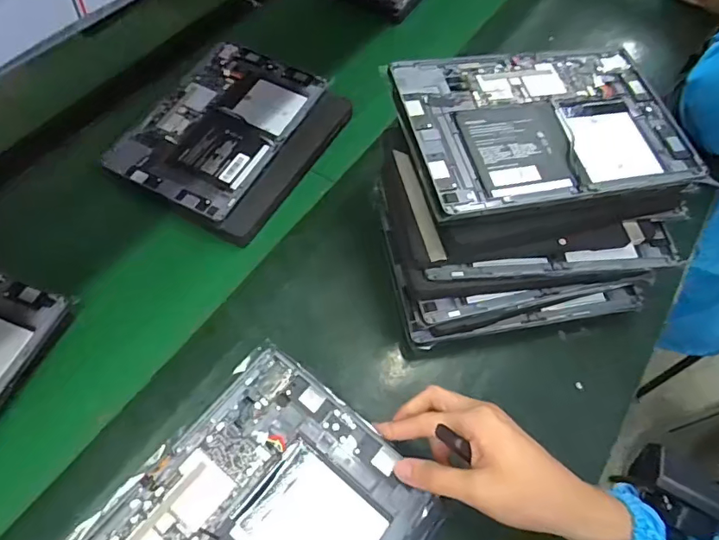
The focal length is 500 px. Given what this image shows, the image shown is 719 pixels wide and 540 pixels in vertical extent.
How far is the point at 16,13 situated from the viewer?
50.8 cm

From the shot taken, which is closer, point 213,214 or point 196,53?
point 213,214

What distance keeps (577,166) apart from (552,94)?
0.091 m

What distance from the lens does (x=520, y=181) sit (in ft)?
1.345

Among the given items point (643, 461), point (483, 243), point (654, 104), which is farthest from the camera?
point (654, 104)

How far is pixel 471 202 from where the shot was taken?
399 mm

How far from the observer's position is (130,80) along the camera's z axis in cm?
65.9

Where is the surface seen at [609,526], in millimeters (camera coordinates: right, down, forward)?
(163, 167, 323)

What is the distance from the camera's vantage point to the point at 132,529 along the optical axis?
334mm

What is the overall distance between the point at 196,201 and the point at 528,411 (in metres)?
0.415

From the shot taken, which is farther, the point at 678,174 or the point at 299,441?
the point at 678,174

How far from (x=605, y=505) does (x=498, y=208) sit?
227 mm

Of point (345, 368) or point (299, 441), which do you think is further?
point (345, 368)

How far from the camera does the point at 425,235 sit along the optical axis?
0.453m

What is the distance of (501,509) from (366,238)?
0.300m

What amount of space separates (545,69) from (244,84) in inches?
14.68

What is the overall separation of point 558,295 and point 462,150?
177 mm

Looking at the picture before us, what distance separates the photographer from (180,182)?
1.840 ft

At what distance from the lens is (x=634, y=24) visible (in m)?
0.897

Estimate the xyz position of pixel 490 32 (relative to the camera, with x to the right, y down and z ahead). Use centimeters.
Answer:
(20.7, -37.3, 78.1)

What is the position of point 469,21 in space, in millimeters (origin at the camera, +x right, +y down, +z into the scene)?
(175, -397, 793)

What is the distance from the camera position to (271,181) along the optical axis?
0.577 metres

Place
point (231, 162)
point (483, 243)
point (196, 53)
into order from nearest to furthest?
point (483, 243)
point (231, 162)
point (196, 53)
